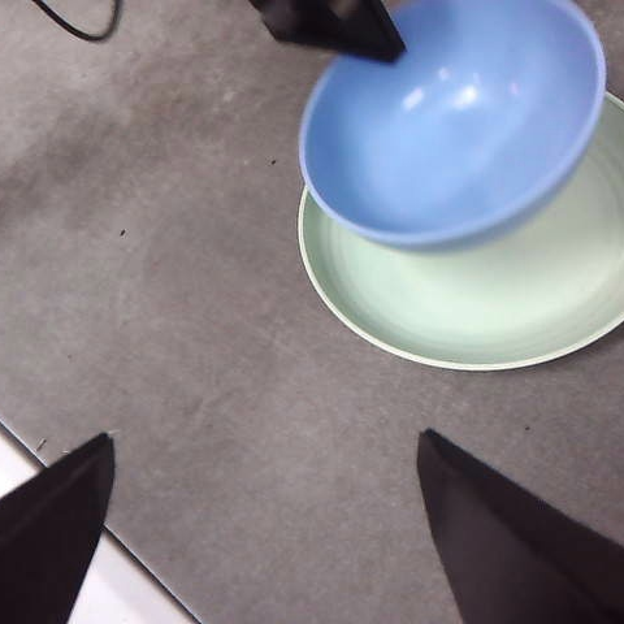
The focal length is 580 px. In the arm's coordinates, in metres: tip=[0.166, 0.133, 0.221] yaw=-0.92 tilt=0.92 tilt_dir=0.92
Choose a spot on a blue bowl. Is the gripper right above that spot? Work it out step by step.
Blue bowl: at (432, 148)
Going straight down, the gripper lands at: (397, 558)
Offset right in the image ≈ 0.047 m
Offset up in the image ≈ 0.193 m
Image right, in the arm's axes = (cos(yaw), sin(yaw)) = (cos(-0.92), sin(-0.92)) = (0.606, -0.796)
Image up, in the arm's axes = (-sin(yaw), cos(yaw)) = (0.796, 0.606)
Move = offset right × image right + offset up × image up = 0.047 × (0.606, -0.796) + 0.193 × (0.796, 0.606) = (0.182, 0.080) m
Target = tip + move = (0.166, 0.133) + (0.182, 0.080) = (0.348, 0.213) m
Distance to move = √(0.182² + 0.080²) = 0.199 m
Lined up (within 0.02 m)? 0.199 ≥ 0.02, so no
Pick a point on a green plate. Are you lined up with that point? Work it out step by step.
Green plate: at (528, 298)
Going straight down, the gripper lands at: (397, 558)
Offset right in the image ≈ 0.085 m
Offset up in the image ≈ 0.129 m
Image right, in the arm's axes = (cos(yaw), sin(yaw)) = (cos(-0.92), sin(-0.92)) = (0.606, -0.796)
Image up, in the arm's axes = (-sin(yaw), cos(yaw)) = (0.796, 0.606)
Move = offset right × image right + offset up × image up = 0.085 × (0.606, -0.796) + 0.129 × (0.796, 0.606) = (0.154, 0.011) m
Target = tip + move = (0.166, 0.133) + (0.154, 0.011) = (0.320, 0.144) m
Distance to move = √(0.154² + 0.011²) = 0.154 m
Lined up (within 0.02 m)? 0.154 ≥ 0.02, so no
